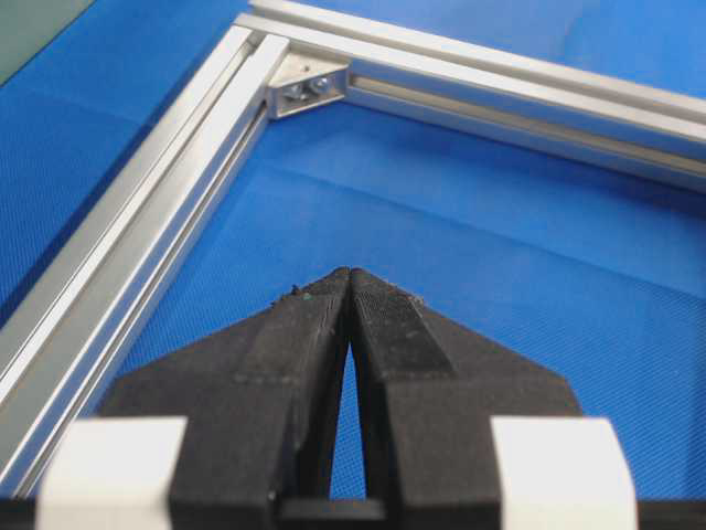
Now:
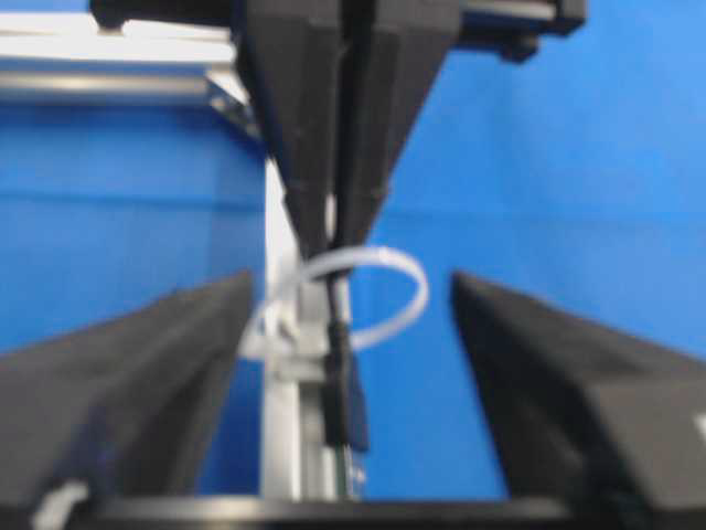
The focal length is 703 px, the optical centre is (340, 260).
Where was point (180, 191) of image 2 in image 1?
[693, 285]
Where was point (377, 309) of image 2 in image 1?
out of view
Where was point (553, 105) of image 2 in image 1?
out of view
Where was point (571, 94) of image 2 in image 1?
out of view
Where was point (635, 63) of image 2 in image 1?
out of view
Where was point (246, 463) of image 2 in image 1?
out of view
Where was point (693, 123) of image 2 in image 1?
out of view
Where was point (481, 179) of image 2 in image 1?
out of view
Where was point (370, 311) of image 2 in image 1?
out of view
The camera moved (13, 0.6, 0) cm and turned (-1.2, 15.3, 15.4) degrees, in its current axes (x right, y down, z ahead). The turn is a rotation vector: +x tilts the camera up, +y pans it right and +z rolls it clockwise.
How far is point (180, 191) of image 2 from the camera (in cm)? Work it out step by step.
In image 1: (693, 285)
Lens distortion: small
Corrected for the turn = (693, 285) rotated by (1.2, -15.3, -15.4) degrees = (476, 206)
Shift in x = 476 − 180 = 296 px
Pixels from centre = 476 − 340 = 136 px
Depth = (focal length × move right − pixels from centre × move ahead) ÷ shift = (703 × 13 − 136 × 0) ÷ 296 = (9139 − 0) ÷ 296 = 9139 ÷ 296 = 30.9 cm
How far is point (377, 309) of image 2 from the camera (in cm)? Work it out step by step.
In image 1: out of view, so can't triangulate
Depth by eye ≈ 27.6 cm
